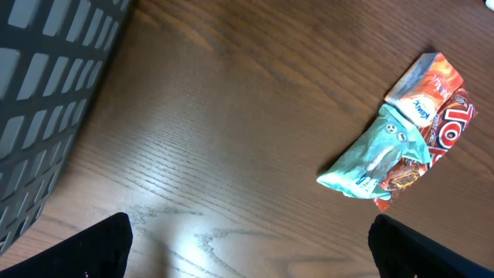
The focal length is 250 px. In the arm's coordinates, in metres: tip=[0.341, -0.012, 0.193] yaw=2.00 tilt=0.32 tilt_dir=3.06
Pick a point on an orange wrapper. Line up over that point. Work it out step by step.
Orange wrapper: pixel (424, 88)
Going straight down, the gripper lands at: (220, 137)
Offset right in the image ≈ 0.228 m
Offset up in the image ≈ 0.058 m
Image right, in the arm's axes = (cos(yaw), sin(yaw)) = (cos(2.00), sin(2.00)) = (-0.416, 0.909)
Image up, in the arm's axes = (-sin(yaw), cos(yaw)) = (-0.909, -0.416)
Move = offset right × image right + offset up × image up = 0.228 × (-0.416, 0.909) + 0.058 × (-0.909, -0.416) = (-0.148, 0.183) m
New position = tip + move = (0.341, -0.012) + (-0.148, 0.183) = (0.193, 0.171) m
Length of the move = √((-0.148)² + 0.183²) = 0.235 m
Lined up before moving (within 0.02 m)? 0.235 ≥ 0.02, so no
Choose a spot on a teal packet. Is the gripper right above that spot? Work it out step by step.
Teal packet: pixel (391, 141)
Going straight down, the gripper lands at: (220, 137)
Offset right in the image ≈ 0.191 m
Offset up in the image ≈ -0.001 m
Image right, in the arm's axes = (cos(yaw), sin(yaw)) = (cos(2.00), sin(2.00)) = (-0.416, 0.909)
Image up, in the arm's axes = (-sin(yaw), cos(yaw)) = (-0.909, -0.416)
Move = offset right × image right + offset up × image up = 0.191 × (-0.416, 0.909) + (-0.001) × (-0.909, -0.416) = (-0.079, 0.174) m
New position = tip + move = (0.341, -0.012) + (-0.079, 0.174) = (0.262, 0.162) m
Length of the move = √((-0.079)² + 0.174²) = 0.191 m
Lined up (within 0.02 m)? 0.191 ≥ 0.02, so no
